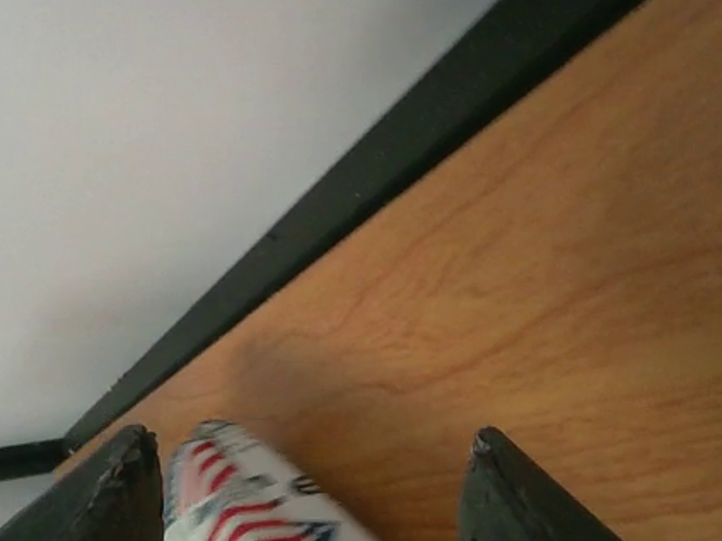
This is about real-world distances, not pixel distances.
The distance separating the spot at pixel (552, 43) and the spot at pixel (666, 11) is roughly 35 millimeters.
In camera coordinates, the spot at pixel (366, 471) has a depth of 178 millimeters.
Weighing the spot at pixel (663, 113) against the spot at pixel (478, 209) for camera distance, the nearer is the spot at pixel (663, 113).
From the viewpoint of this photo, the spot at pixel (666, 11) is 106 millimeters away.
